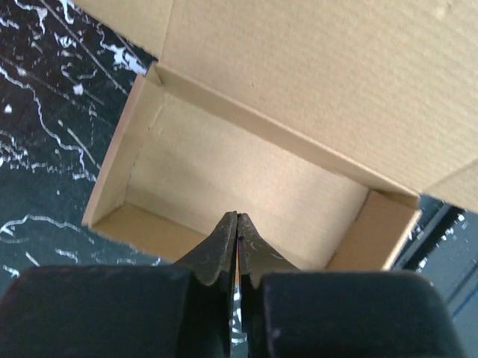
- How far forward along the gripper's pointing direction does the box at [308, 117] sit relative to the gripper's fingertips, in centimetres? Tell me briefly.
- Estimated 4.4 cm.
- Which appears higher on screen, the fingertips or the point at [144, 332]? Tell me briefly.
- The fingertips are higher in the 2D image.
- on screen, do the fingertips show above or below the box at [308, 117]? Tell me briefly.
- The fingertips appear below the box at [308, 117] in the picture.
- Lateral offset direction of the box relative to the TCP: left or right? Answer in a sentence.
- The answer is right.
